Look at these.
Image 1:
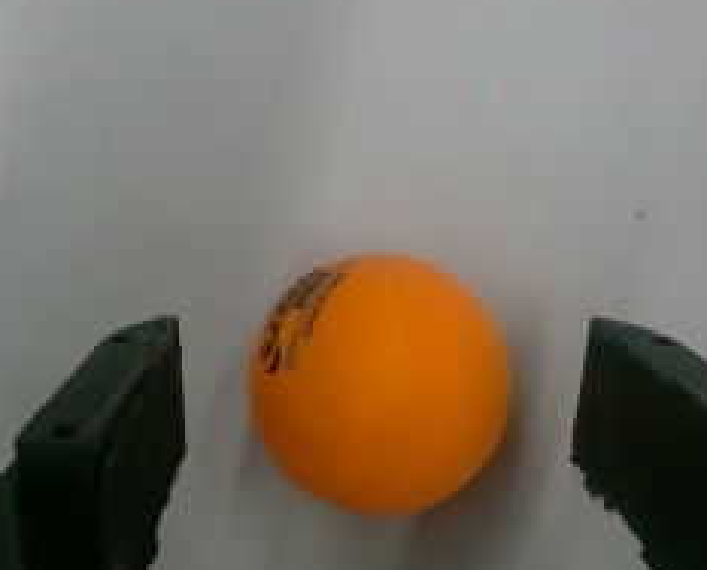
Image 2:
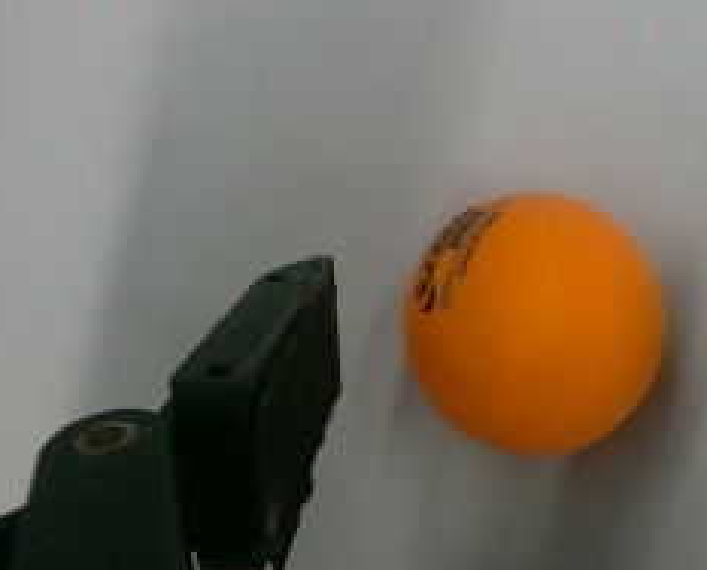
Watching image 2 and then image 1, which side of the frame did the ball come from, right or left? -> right
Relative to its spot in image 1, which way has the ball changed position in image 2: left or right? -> right
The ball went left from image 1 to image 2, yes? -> no
